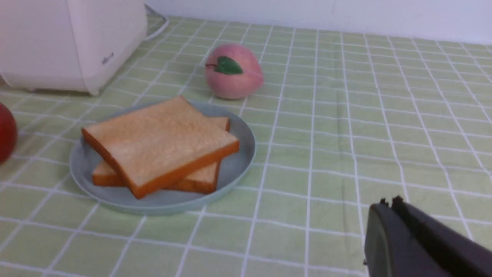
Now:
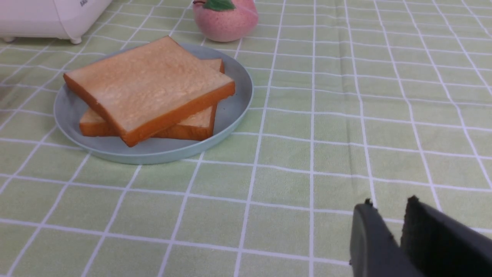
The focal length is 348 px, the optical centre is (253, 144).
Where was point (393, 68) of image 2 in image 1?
[386, 130]
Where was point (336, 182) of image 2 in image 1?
[330, 240]
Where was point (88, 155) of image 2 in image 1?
[97, 204]
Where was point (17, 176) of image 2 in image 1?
[28, 222]
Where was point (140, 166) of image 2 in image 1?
[145, 216]
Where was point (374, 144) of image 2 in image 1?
[367, 203]
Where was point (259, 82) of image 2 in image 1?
[261, 139]
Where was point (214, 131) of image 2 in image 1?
[217, 186]
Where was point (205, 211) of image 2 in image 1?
[205, 263]
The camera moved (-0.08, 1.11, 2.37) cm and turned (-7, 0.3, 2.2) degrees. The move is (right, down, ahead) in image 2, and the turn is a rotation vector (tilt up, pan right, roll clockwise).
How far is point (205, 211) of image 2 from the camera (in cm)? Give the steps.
Match in image 1: (205, 263)
Lens distortion: small
With the camera's turn undone = (205, 263) rotated by (7, -0.3, -2.2) degrees = (208, 219)
Disparity in y = 219 − 211 = 8 px, too small to triangulate
Estimated depth ≈ 25.8 cm
